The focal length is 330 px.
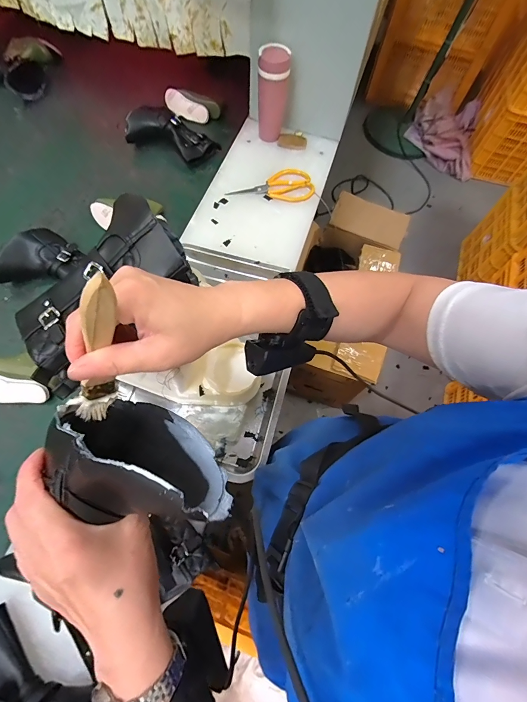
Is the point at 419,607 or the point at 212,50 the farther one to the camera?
the point at 212,50

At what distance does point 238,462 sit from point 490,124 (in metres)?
2.552

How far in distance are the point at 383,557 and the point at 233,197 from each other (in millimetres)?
721

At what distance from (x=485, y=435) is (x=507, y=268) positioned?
5.114 ft

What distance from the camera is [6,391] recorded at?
1.835ft

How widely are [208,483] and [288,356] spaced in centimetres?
13.7

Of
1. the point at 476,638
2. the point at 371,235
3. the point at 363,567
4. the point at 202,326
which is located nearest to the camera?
the point at 476,638

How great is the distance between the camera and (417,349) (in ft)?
1.062

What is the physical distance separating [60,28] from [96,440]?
105.8cm

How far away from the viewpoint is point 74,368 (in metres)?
0.201

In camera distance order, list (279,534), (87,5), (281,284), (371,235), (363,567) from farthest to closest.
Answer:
(371,235) → (87,5) → (279,534) → (281,284) → (363,567)

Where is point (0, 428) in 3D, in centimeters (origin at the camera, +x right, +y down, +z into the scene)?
(-44.5, 13.2, 56.3)

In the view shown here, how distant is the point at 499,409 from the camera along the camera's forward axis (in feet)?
0.661

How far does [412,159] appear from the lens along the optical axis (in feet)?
7.169

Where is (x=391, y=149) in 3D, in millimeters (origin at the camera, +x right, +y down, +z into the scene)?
(834, -1313, 2169)

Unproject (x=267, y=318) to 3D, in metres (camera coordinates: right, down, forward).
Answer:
(0.003, -0.025, 0.252)

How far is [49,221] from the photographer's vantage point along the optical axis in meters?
0.737

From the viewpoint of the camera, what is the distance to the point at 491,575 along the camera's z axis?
0.138 metres

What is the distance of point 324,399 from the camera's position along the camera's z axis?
1.304 m

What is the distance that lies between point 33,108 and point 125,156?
0.337 meters

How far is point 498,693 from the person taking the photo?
122mm

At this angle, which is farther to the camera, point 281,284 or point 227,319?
point 281,284

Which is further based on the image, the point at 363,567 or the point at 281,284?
the point at 281,284
